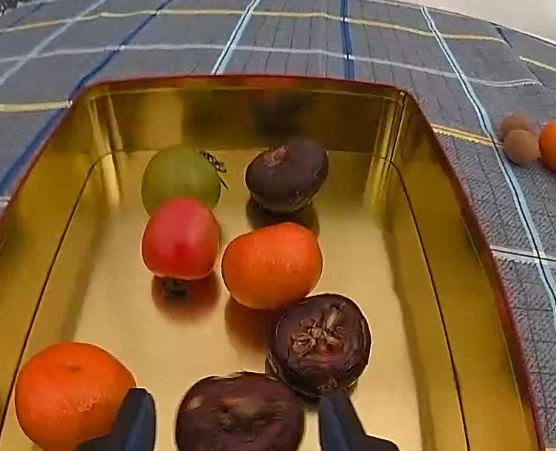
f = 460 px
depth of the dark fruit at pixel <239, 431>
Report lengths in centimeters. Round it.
12 centimeters
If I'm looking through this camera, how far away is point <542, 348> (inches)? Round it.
7 inches
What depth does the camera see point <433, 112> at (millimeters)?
321 millimeters
